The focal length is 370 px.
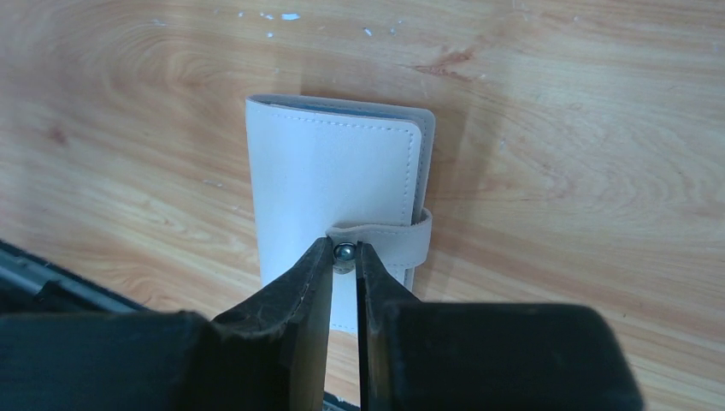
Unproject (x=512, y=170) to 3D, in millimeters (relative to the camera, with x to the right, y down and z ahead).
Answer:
(64, -14, 152)

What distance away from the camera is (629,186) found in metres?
0.14

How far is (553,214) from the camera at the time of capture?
0.496 feet

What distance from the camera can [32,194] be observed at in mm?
282

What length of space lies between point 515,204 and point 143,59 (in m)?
0.21

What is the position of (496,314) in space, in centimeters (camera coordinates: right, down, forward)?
(1.3, 1.0, 3.3)

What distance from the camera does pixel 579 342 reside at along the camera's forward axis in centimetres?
3.2

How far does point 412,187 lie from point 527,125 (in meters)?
0.05

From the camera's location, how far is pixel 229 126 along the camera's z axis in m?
0.20

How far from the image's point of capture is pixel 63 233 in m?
0.28

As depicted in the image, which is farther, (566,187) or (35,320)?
(566,187)

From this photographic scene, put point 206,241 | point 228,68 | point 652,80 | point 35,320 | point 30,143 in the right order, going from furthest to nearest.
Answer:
point 30,143 → point 206,241 → point 228,68 → point 652,80 → point 35,320

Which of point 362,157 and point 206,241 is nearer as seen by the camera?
point 362,157

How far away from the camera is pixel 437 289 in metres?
0.18

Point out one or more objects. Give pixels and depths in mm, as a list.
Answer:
- wooden table [556,128]: 141 mm
- strap [390,234]: 143 mm
- snap stud [344,250]: 145 mm

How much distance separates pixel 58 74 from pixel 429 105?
236 mm

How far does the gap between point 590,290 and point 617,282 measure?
11 mm

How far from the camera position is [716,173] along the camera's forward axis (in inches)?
5.04
